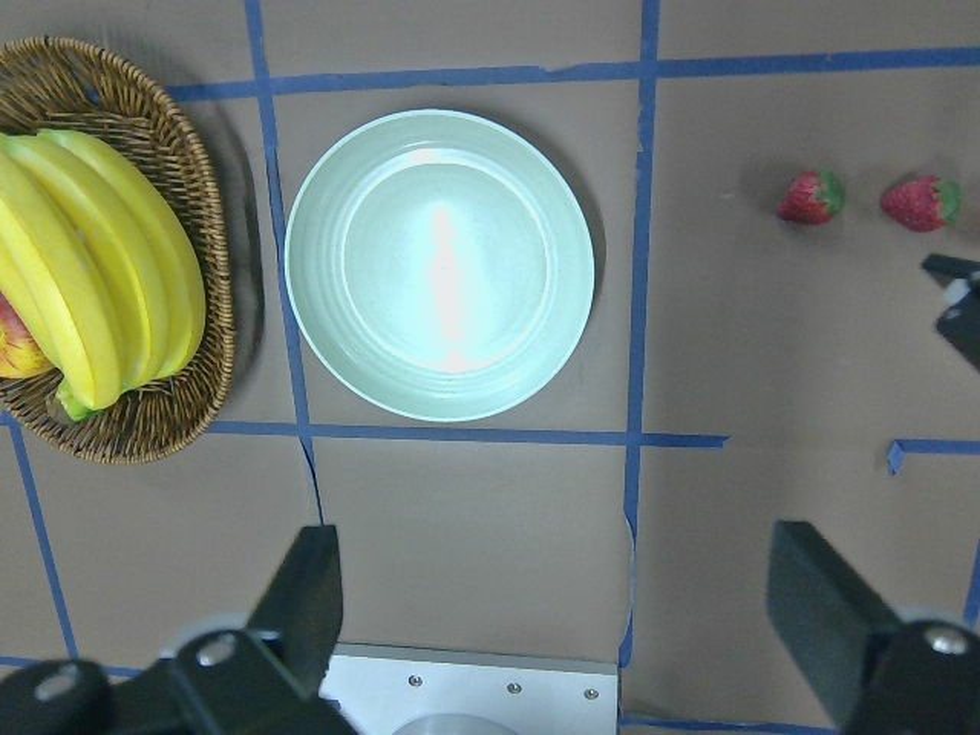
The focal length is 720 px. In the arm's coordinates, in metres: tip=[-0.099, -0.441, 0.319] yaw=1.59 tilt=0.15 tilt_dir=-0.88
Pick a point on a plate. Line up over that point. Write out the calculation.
Plate: pixel (440, 268)
Spot straight below the gripper: (587, 284)
Gap right in the picture ≈ -0.097 m
Gap up in the picture ≈ 0.007 m
Picture right, in the arm's axes = (cos(yaw), sin(yaw)) = (cos(1.59), sin(1.59)) = (-0.019, 1.000)
Picture up, in the arm's axes = (-sin(yaw), cos(yaw)) = (-1.000, -0.019)
Move = gap right * picture right + gap up * picture up = -0.097 * (-0.019, 1.000) + 0.007 * (-1.000, -0.019) = (-0.005, -0.097) m
New position = tip + move = (-0.099, -0.441) + (-0.005, -0.097) = (-0.104, -0.538) m
Length of the move = sqrt((-0.005)^2 + (-0.097)^2) = 0.097 m
Lined up to begin with (within 0.02 m)? 0.097 >= 0.02, so no
